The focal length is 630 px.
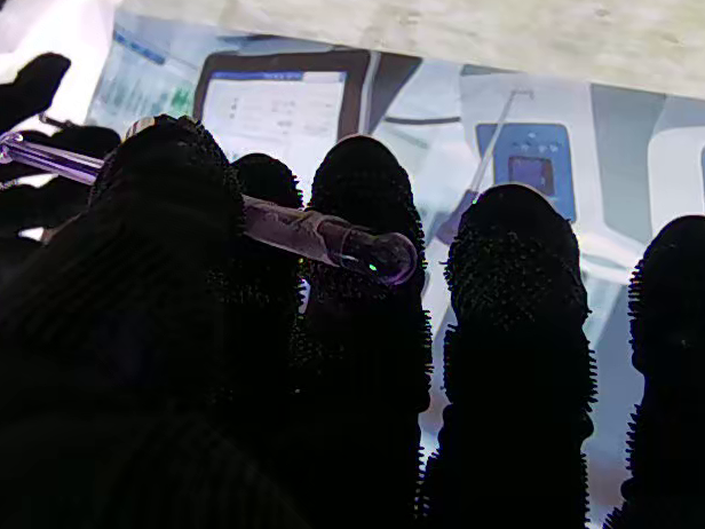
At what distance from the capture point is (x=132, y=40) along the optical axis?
114.8cm

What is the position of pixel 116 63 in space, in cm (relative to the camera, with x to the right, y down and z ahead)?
(-44.4, -37.8, 115.8)

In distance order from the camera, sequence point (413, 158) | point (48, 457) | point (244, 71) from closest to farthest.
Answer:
point (48, 457)
point (413, 158)
point (244, 71)

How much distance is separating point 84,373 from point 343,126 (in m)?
0.79

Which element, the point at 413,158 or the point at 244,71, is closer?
the point at 413,158

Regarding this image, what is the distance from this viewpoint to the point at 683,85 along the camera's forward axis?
0.51 metres

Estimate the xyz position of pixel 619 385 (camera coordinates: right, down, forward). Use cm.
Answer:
(22.6, 10.2, 53.6)

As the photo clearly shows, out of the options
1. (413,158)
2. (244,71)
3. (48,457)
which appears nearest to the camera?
(48,457)

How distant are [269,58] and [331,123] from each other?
18.8 centimetres

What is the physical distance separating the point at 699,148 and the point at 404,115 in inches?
13.07

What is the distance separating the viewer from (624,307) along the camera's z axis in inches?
22.21

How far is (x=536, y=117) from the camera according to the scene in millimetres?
666

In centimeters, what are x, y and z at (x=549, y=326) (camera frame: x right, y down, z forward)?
(3.4, 1.0, 10.8)

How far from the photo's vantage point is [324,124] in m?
0.84

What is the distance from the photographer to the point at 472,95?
2.350 ft

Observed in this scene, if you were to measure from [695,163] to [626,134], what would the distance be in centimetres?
7.1

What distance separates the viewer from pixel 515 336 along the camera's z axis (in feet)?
0.35

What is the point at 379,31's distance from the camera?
0.62 metres

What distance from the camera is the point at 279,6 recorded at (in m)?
0.66

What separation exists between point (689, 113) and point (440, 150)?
0.26 m

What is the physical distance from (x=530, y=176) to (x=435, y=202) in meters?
0.11

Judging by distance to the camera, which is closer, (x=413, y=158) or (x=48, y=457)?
(x=48, y=457)
